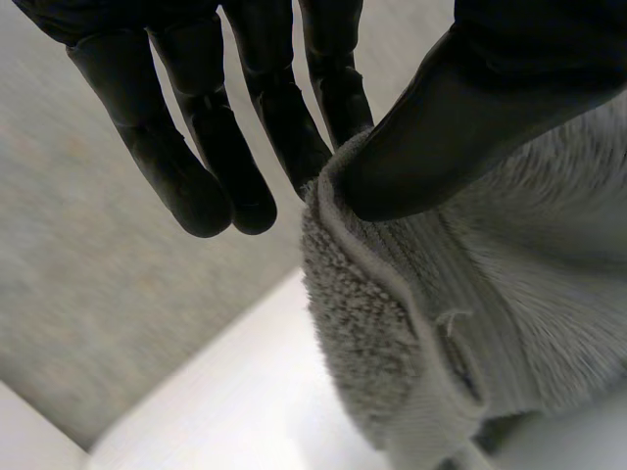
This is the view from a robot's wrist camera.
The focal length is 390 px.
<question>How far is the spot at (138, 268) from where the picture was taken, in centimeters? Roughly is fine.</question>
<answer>It's about 66 centimeters away.</answer>
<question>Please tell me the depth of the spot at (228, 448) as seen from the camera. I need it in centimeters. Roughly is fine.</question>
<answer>41 centimeters from the camera.</answer>
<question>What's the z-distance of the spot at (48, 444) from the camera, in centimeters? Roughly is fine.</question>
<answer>58 centimeters from the camera.</answer>
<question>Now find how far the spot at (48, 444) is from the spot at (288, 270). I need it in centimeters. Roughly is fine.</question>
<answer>Roughly 47 centimeters in a straight line.</answer>
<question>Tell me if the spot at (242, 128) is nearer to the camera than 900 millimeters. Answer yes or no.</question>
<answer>Yes</answer>
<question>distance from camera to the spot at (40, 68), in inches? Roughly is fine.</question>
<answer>Depth: 23 inches.</answer>
